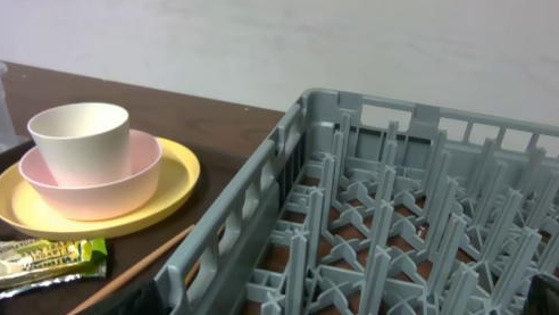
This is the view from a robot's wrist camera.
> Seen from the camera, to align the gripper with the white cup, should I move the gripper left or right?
left
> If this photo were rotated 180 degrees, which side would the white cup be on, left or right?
right
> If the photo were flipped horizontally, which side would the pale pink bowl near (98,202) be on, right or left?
right
